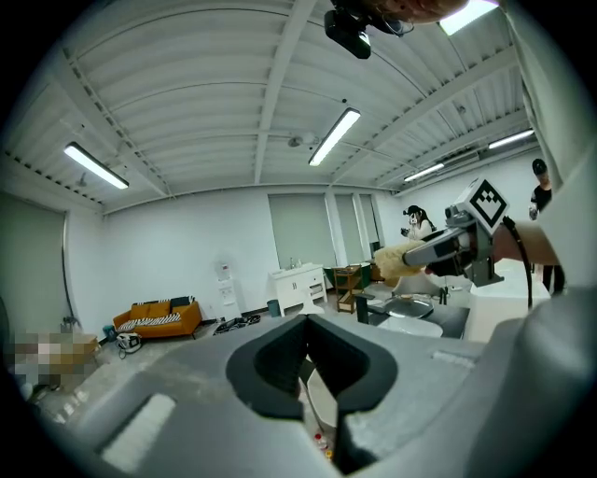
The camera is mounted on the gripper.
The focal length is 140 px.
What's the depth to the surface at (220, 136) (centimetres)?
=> 143.4 centimetres
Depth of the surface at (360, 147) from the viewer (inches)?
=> 73.2 inches
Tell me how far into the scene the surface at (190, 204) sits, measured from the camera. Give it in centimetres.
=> 232.5 centimetres
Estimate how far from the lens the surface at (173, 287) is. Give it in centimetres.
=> 212.0 centimetres
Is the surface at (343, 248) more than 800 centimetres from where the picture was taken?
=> no
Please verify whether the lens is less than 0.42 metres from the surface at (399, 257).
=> yes
